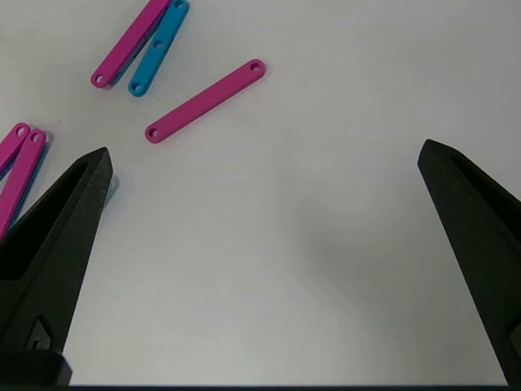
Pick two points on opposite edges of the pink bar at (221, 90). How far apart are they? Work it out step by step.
Physical size ≈ 12.8 cm
Endpoints: (147, 138), (263, 64)
Apparent size = √((263 - 147)² + (138 - 64)²) = 138 px
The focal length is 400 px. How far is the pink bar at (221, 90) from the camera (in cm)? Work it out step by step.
Distance = focal length · physical size / apparent size = 400 · 12.8 / 138 = 37.1 cm
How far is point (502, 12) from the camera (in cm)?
35.6
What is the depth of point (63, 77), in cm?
42.1
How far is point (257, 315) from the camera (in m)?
0.31
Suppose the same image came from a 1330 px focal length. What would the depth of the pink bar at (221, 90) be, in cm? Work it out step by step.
Distance = focal length · physical size / apparent size = 1330 · 12.8 / 138 = 123.4 cm
